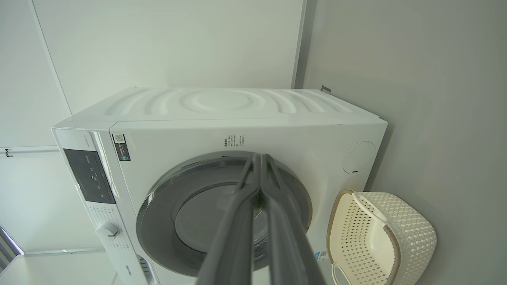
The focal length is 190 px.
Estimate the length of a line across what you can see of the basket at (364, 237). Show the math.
True span ≈ 26.5 cm
Edges: (326, 237), (436, 237)
Span in pixels = 436 - 326 = 110 px
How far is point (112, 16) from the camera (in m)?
0.728
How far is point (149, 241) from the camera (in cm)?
47.2
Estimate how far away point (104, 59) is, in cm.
79.5
